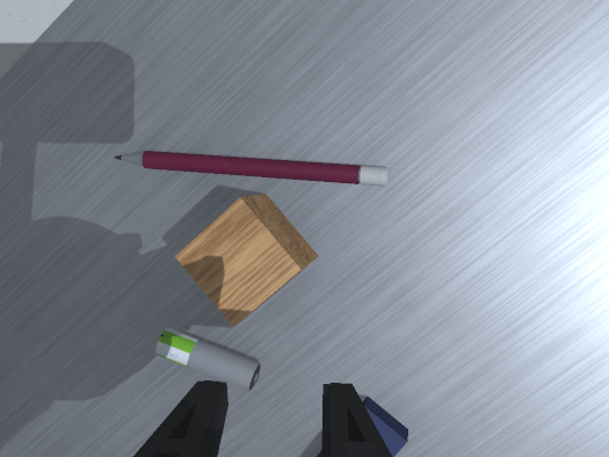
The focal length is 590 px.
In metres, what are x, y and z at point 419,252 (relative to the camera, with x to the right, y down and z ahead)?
(0.053, 0.011, 0.273)

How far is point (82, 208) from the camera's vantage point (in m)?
0.307

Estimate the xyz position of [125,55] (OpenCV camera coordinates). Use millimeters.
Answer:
(-88, -85, 294)

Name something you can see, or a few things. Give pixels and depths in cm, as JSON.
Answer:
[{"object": "block", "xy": [246, 256], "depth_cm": 25.0}, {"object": "pen", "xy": [261, 167], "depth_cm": 27.6}, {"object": "battery", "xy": [208, 358], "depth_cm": 28.5}]

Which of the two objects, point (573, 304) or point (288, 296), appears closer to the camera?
point (573, 304)

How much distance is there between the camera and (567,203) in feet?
0.845

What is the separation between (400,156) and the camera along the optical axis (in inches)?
10.66

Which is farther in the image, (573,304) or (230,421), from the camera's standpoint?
(230,421)

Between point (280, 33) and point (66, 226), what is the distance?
5.78 inches

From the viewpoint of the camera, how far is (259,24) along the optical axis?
27.9 cm

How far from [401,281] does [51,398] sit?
19.7 cm

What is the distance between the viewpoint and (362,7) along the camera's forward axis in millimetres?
268

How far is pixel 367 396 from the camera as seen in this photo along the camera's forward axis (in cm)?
28.5

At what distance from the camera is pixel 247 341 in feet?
0.968

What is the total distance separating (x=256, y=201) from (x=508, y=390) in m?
0.144

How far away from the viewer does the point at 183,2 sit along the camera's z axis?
0.286 m

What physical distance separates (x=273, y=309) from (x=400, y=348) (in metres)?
0.064
